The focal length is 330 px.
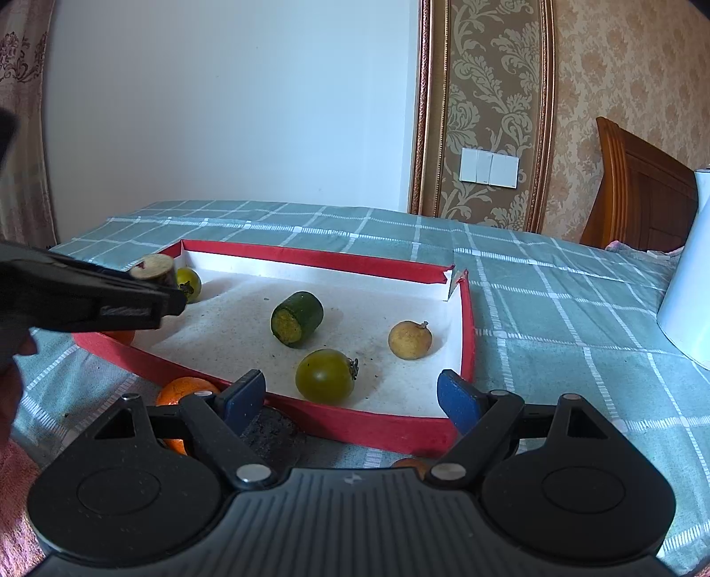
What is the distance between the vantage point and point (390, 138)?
0.804m

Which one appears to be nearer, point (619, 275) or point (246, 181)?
point (619, 275)

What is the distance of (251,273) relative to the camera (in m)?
0.343

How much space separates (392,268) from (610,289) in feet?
1.095

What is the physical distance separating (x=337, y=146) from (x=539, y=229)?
2.098 ft

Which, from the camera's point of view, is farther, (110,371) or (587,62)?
(587,62)

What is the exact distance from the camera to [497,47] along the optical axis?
61.3 cm

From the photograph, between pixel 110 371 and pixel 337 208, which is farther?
pixel 337 208

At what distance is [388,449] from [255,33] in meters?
0.953

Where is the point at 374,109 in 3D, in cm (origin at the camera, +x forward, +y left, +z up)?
(76.6, -5.6, 48.3)

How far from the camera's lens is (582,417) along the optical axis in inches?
2.82

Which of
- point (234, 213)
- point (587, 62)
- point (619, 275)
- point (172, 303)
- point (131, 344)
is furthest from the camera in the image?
point (587, 62)

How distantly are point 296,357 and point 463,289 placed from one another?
0.150 m

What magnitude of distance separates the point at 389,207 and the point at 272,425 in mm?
822

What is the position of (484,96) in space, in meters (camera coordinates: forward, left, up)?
(0.679, -0.331, 0.500)

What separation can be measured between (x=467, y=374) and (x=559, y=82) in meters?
1.008

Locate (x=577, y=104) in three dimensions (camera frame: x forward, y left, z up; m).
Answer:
(0.716, -0.692, 0.586)

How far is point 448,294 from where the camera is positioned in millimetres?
306

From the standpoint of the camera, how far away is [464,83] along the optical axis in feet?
2.174

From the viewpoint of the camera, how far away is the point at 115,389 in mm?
183

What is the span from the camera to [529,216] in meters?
0.832

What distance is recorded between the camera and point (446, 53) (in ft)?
2.038

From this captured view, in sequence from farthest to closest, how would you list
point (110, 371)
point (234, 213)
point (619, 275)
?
point (234, 213) → point (619, 275) → point (110, 371)
